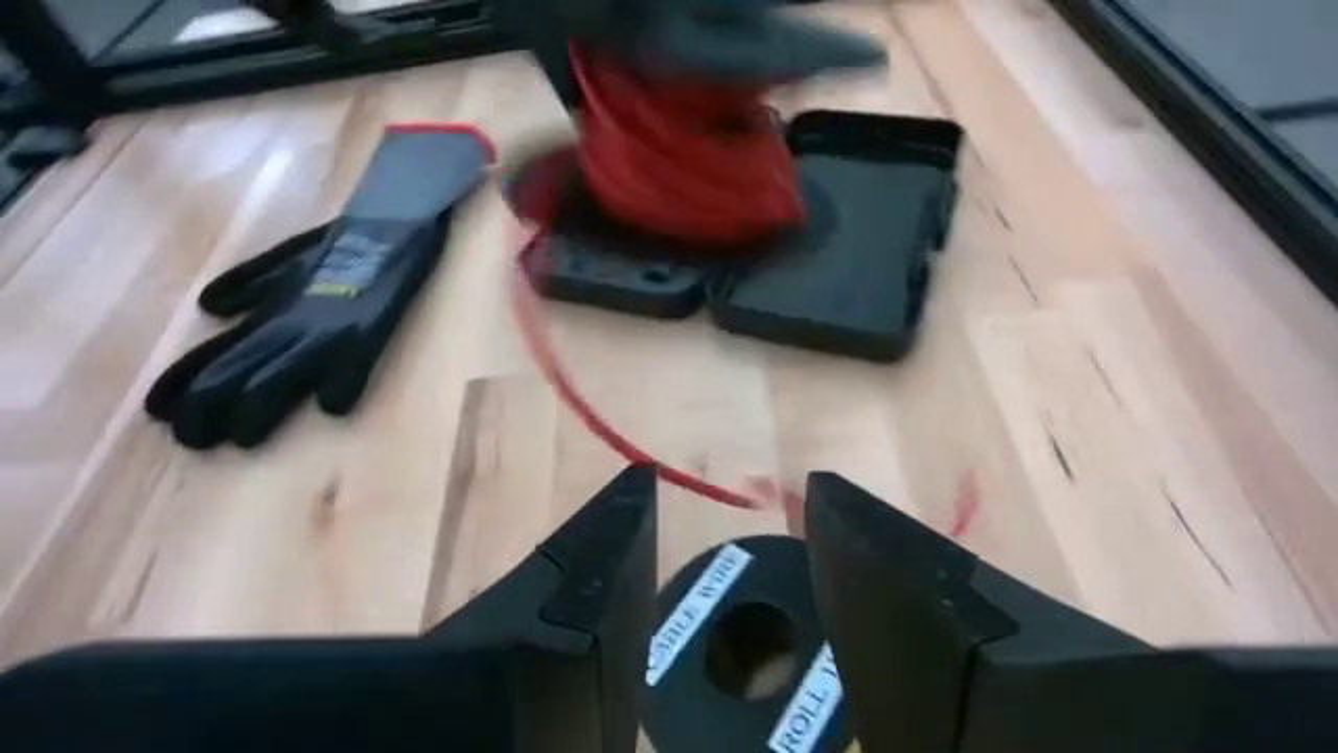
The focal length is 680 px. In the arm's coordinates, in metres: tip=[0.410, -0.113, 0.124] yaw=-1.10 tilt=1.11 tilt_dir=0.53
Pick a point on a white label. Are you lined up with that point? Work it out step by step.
White label: pixel (697, 615)
Going straight down, the gripper lands at: (754, 685)
Error right in the image ≈ -0.015 m
Error up in the image ≈ 0.019 m
Image right, in the arm's axes = (cos(yaw), sin(yaw)) = (cos(-1.10), sin(-1.10)) = (0.454, -0.891)
Image up, in the arm's axes = (-sin(yaw), cos(yaw)) = (0.891, 0.454)
Move = error right × image right + error up × image up = -0.015 × (0.454, -0.891) + 0.019 × (0.891, 0.454) = (0.010, 0.022) m
New position = tip + move = (0.410, -0.113) + (0.010, 0.022) = (0.420, -0.091) m
Length of the move = √(0.010² + 0.022²) = 0.024 m
Lined up (within 0.02 m)? 0.024 ≥ 0.02, so no
